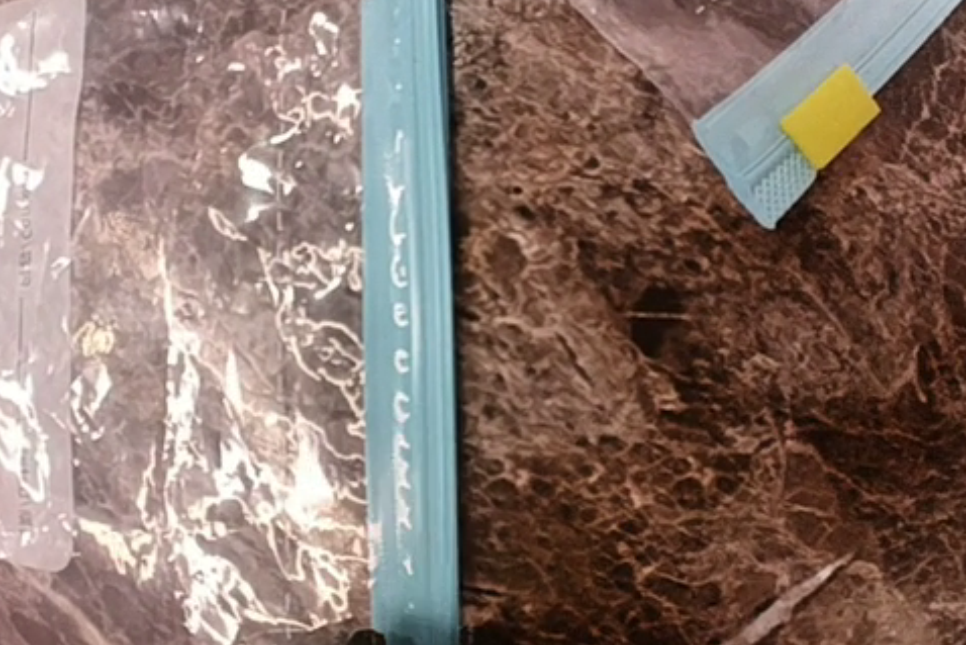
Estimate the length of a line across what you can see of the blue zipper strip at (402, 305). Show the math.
True size: about 1.2 cm
Endpoints: (366, 306), (451, 304)
Size in pixels = sqrt((451 - 366)^2 + (306 - 304)^2) = 85 px
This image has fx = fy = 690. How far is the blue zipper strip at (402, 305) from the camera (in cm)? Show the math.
Distance = focal length * true size / size in pixels = 690 * 1.2 / 85 = 9.7 cm
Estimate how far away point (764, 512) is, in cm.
8.9
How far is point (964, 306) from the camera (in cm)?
8.4
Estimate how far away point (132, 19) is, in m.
0.11
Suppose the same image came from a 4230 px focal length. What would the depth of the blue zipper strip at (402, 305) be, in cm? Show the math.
Distance = focal length * true size / size in pixels = 4230 * 1.2 / 85 = 59.7 cm
